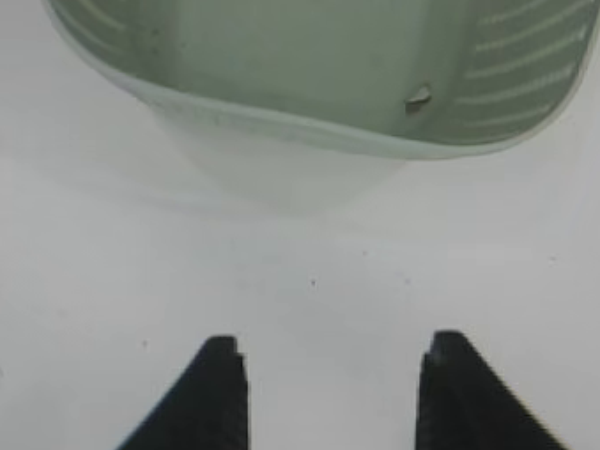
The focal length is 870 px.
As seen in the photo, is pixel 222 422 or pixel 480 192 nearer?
pixel 222 422

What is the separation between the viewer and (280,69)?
0.310 metres

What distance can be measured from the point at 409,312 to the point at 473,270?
2.8 centimetres

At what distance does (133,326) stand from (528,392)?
14.2 centimetres

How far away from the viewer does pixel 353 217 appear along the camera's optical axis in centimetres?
31.2

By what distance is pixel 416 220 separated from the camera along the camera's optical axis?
0.314 meters

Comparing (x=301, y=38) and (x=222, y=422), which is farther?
(x=301, y=38)

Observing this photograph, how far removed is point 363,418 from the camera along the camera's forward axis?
0.309m

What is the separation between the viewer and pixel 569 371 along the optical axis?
31.6 cm

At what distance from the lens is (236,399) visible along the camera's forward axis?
99 millimetres

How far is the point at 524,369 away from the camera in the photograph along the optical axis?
1.033 ft

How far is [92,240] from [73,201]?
0.015 m

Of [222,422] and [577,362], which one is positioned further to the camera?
[577,362]

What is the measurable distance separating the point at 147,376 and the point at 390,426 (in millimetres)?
86

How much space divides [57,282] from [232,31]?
10.6cm

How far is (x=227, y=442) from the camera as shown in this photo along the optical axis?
0.095 m

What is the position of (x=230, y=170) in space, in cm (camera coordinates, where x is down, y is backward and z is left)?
(-1.9, -30.9, 2.5)

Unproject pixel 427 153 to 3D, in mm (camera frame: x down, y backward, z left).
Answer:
(-18, -220, -33)

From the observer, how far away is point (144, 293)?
0.304m

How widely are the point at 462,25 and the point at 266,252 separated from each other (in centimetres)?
11.0

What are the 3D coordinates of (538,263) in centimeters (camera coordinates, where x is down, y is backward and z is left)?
(1.4, -31.8, -8.8)
